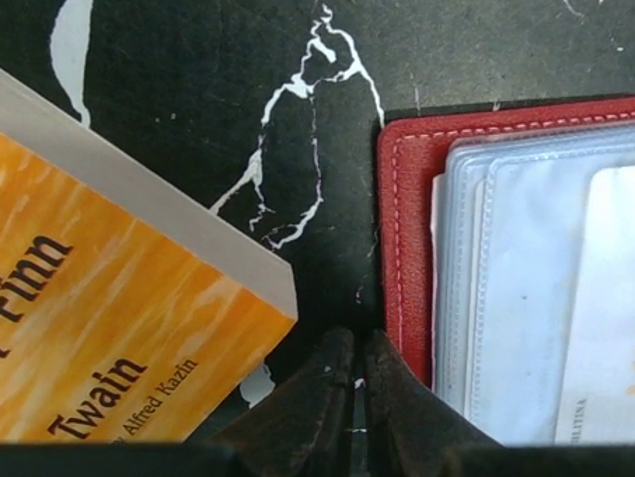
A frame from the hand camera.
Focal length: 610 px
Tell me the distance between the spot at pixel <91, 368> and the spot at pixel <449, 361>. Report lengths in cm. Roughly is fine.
approximately 8 centimeters

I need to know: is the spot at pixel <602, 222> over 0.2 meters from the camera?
no

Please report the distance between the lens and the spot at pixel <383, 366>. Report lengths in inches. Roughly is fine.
approximately 4 inches

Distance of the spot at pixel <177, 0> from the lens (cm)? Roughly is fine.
approximately 11 centimeters

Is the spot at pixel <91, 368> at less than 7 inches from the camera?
yes

